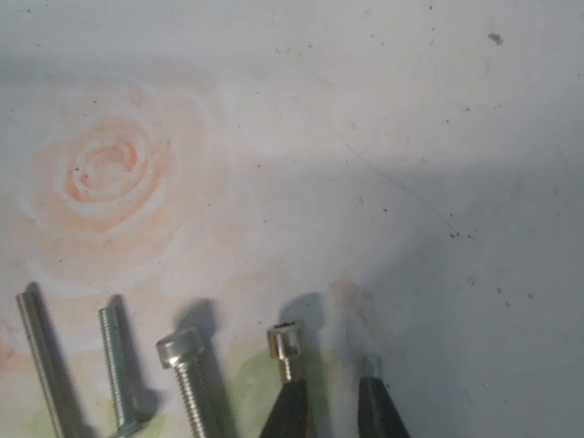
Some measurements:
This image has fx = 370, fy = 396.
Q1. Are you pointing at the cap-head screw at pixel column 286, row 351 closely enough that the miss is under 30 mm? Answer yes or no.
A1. Yes

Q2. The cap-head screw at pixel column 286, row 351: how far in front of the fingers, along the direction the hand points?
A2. 16 mm

